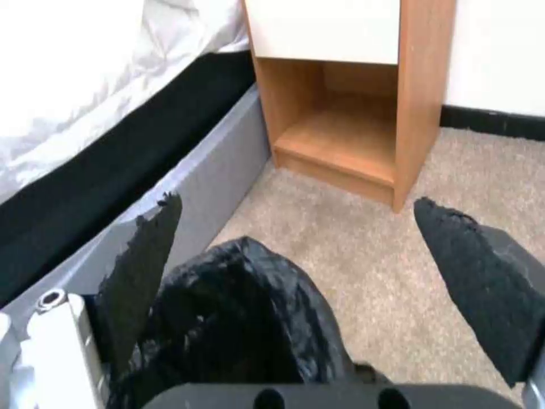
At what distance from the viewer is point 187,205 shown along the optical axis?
0.665 m

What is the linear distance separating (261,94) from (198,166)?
238mm

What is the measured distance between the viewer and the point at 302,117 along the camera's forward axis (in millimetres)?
897

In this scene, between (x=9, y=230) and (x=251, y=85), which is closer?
(x=9, y=230)

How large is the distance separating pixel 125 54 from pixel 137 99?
0.220 feet

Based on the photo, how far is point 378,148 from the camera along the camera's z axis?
2.338 ft

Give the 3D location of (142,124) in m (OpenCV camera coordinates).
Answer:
(-0.279, -0.130, 0.587)

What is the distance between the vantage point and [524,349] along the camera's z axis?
0.071m

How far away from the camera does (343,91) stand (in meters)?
0.941

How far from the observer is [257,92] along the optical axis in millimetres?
807

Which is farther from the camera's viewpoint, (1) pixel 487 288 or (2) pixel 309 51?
(2) pixel 309 51

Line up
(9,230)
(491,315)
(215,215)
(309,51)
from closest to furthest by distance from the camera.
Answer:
(491,315)
(9,230)
(309,51)
(215,215)

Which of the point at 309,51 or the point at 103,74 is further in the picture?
the point at 309,51

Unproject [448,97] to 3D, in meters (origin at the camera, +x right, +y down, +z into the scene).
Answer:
(0.494, -0.229, 0.770)

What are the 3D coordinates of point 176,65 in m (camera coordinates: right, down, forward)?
(-0.204, -0.222, 0.582)

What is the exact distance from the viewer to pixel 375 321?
1.704ft

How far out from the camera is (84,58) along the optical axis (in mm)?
466

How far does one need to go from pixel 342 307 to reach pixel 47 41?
2.023 ft

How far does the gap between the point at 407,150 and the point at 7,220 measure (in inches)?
30.23

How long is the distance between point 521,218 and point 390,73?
0.433 metres

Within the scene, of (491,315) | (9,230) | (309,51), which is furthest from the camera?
(309,51)

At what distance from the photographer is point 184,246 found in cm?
68.0

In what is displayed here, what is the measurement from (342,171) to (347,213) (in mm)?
83
